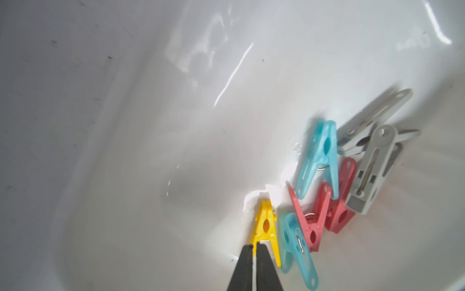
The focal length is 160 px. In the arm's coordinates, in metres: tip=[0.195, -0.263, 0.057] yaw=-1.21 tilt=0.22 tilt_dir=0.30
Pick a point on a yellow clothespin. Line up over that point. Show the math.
Yellow clothespin: pixel (265, 218)
Spot straight below the gripper: (241, 203)
Offset right in the image ≈ 0.019 m
Offset up in the image ≈ -0.008 m
Image right, in the arm's axes = (cos(yaw), sin(yaw)) = (cos(-1.21), sin(-1.21)) = (0.353, -0.936)
Image up, in the arm's axes = (-sin(yaw), cos(yaw)) = (0.936, 0.353)
Move = offset right × image right + offset up × image up = 0.019 × (0.353, -0.936) + (-0.008) × (0.936, 0.353) = (-0.001, -0.021) m
New position = tip + move = (0.195, -0.263) + (-0.001, -0.021) = (0.194, -0.284) m
Distance to move = √((-0.001)² + (-0.021)²) = 0.021 m
Lined up already (within 0.02 m)? 0.021 ≥ 0.02, so no
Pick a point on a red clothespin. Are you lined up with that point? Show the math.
Red clothespin: pixel (341, 214)
Spot straight below the gripper: (241, 203)
Offset right in the image ≈ 0.083 m
Offset up in the image ≈ -0.008 m
Image right, in the arm's axes = (cos(yaw), sin(yaw)) = (cos(-1.21), sin(-1.21)) = (0.353, -0.936)
Image up, in the arm's axes = (-sin(yaw), cos(yaw)) = (0.936, 0.353)
Move = offset right × image right + offset up × image up = 0.083 × (0.353, -0.936) + (-0.008) × (0.936, 0.353) = (0.022, -0.081) m
New position = tip + move = (0.195, -0.263) + (0.022, -0.081) = (0.217, -0.344) m
Distance to move = √(0.022² + (-0.081)²) = 0.084 m
Lined up (within 0.02 m)? 0.084 ≥ 0.02, so no
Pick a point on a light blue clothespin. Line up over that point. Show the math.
Light blue clothespin: pixel (293, 246)
Spot straight below the gripper: (241, 203)
Offset right in the image ≈ 0.040 m
Offset up in the image ≈ -0.027 m
Image right, in the arm's axes = (cos(yaw), sin(yaw)) = (cos(-1.21), sin(-1.21)) = (0.353, -0.936)
Image up, in the arm's axes = (-sin(yaw), cos(yaw)) = (0.936, 0.353)
Move = offset right × image right + offset up × image up = 0.040 × (0.353, -0.936) + (-0.027) × (0.936, 0.353) = (-0.011, -0.047) m
New position = tip + move = (0.195, -0.263) + (-0.011, -0.047) = (0.184, -0.310) m
Distance to move = √((-0.011)² + (-0.047)²) = 0.048 m
Lined up already (within 0.02 m)? 0.048 ≥ 0.02, so no
